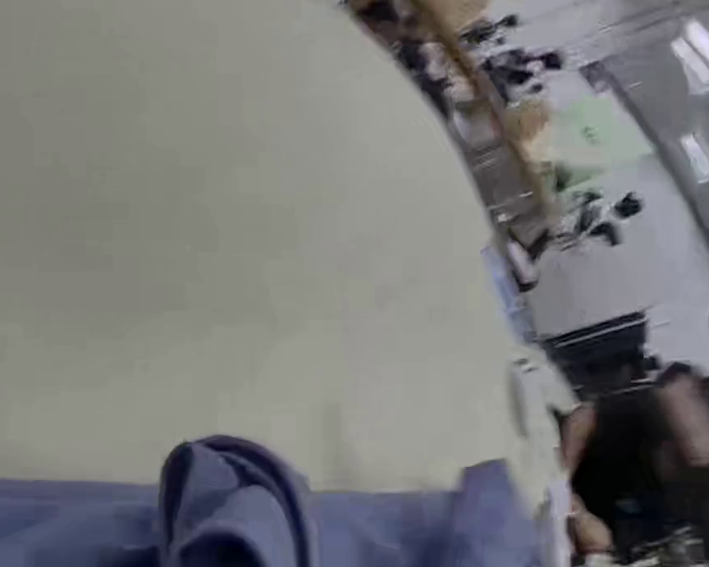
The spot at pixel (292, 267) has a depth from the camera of 25.7 cm.
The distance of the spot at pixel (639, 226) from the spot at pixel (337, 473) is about 546.9 cm.
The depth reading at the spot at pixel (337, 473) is 21.1 cm.
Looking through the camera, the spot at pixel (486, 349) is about 57.2 cm away.
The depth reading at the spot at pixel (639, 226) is 463.2 cm.
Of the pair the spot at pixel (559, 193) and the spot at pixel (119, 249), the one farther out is the spot at pixel (559, 193).
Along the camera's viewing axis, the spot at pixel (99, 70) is 19.8 cm out.
